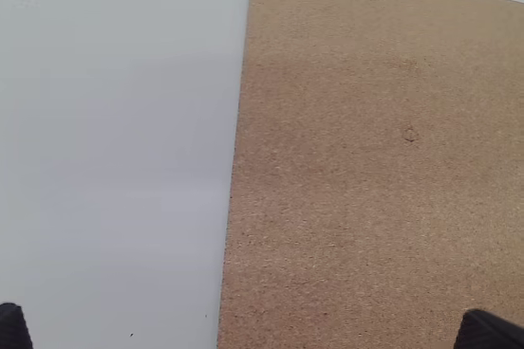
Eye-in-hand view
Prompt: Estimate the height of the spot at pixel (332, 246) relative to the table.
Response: 0.0cm.

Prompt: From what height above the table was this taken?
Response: 28.6cm.

